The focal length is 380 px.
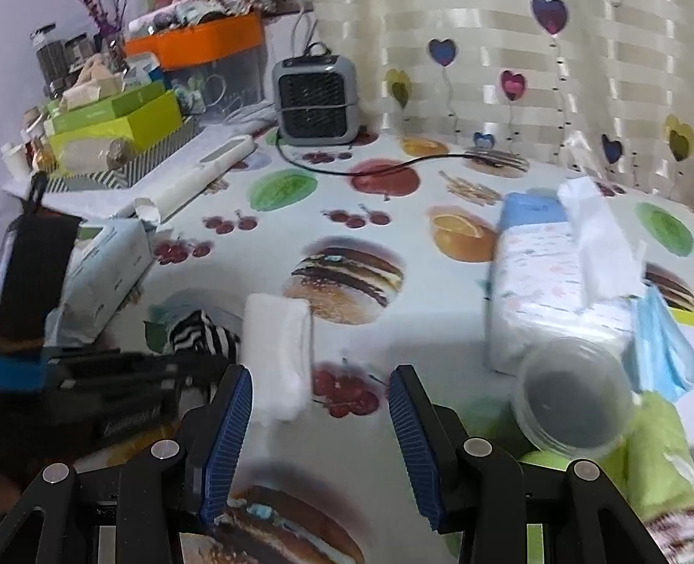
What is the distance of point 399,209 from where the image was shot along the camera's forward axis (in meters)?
0.388

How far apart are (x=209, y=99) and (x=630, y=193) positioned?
753 mm

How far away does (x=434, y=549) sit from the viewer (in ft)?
0.523

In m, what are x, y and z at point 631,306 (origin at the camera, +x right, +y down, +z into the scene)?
(0.172, 0.015, 0.181)

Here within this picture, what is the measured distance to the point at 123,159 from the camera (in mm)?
503

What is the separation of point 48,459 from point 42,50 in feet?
3.743

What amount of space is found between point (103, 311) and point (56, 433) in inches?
8.22

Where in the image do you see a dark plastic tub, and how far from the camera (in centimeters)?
(572, 403), 15.5 centimeters

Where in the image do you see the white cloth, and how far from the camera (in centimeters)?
(283, 353), 24.7 centimeters

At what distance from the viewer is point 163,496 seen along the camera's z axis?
0.197 ft

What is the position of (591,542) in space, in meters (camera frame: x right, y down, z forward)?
(0.047, 0.048, 0.047)

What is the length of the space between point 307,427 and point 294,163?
0.371 metres

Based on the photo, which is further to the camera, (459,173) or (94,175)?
(94,175)

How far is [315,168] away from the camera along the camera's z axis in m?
0.475

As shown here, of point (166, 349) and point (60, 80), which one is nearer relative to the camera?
point (166, 349)

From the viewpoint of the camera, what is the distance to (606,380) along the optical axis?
0.159 meters

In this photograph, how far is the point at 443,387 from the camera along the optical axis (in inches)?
9.24

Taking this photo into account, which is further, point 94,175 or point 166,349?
point 94,175

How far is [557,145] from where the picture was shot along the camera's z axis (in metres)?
0.548
